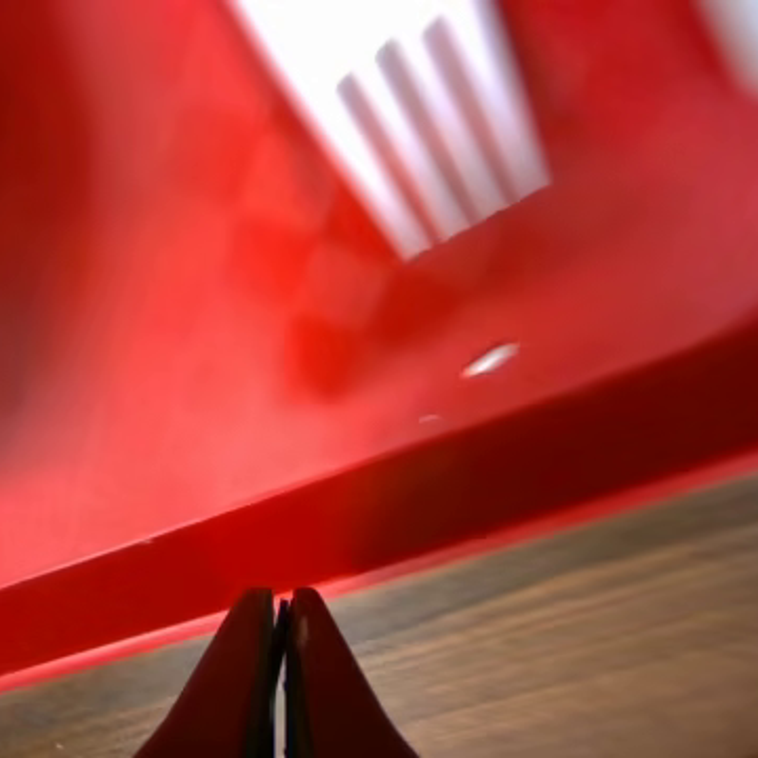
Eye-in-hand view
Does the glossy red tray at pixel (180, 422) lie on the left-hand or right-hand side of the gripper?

left

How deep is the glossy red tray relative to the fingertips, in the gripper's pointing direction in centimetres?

3.3

